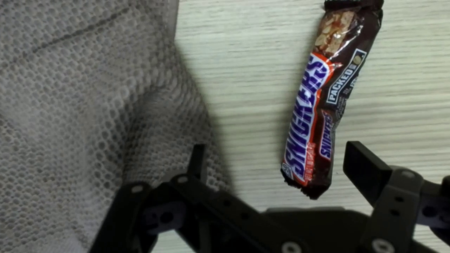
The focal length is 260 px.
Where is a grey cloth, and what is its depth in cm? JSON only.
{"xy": [105, 121], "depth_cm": 14.2}
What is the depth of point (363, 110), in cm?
18.2
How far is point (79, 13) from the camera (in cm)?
15.8
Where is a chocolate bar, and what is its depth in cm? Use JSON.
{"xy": [350, 23], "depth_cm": 15.0}
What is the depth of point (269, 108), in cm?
18.4
